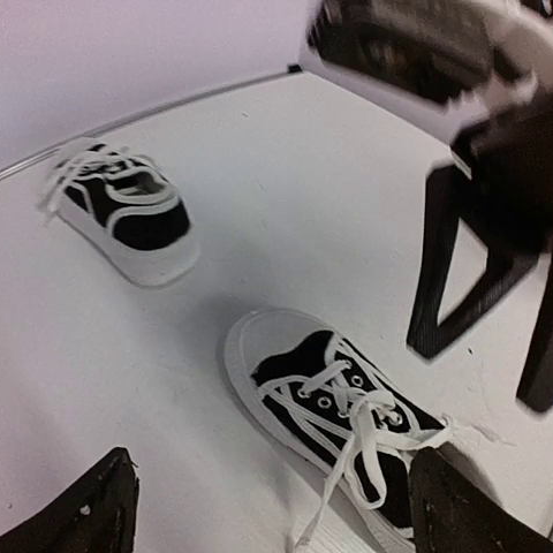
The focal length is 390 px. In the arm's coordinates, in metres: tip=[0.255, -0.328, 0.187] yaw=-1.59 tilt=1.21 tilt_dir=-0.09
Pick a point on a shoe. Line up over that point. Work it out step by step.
Shoe: at (114, 196)
Where the gripper would land: (234, 529)
Error right in the image: about -0.125 m
Error up in the image: about 0.234 m
Image right, in the arm's axes = (cos(yaw), sin(yaw)) = (cos(-1.59), sin(-1.59)) = (-0.019, -1.000)
Image up, in the arm's axes = (-sin(yaw), cos(yaw)) = (1.000, -0.019)
Move = error right * image right + error up * image up = -0.125 * (-0.019, -1.000) + 0.234 * (1.000, -0.019) = (0.236, 0.121) m
Goal = tip + move = (0.255, -0.328) + (0.236, 0.121) = (0.491, -0.207) m
Distance to move = sqrt(0.236^2 + 0.121^2) = 0.265 m
Already lined up (within 0.02 m)? 0.265 >= 0.02, so no
